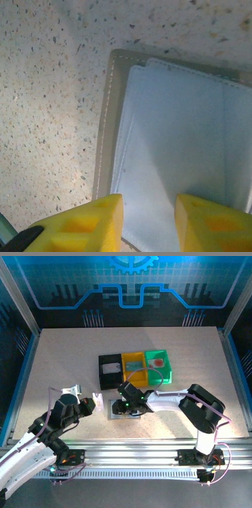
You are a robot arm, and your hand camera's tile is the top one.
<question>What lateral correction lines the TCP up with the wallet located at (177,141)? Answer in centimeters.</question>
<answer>right by 1.2 cm</answer>
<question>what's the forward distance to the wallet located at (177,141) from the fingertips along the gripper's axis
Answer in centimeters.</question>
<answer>1.1 cm</answer>
